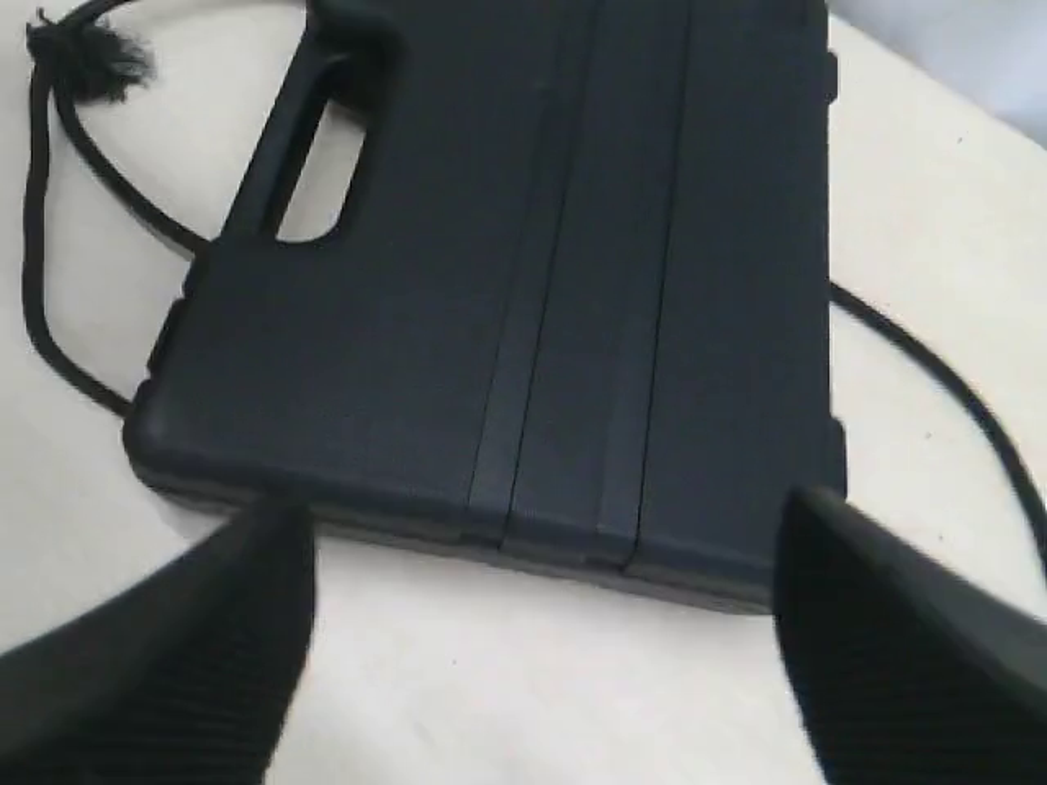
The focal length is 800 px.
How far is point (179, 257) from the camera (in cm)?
31.6
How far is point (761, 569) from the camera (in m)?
0.227
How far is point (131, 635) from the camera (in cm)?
7.8
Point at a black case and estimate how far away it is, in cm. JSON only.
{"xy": [547, 352], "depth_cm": 24.4}
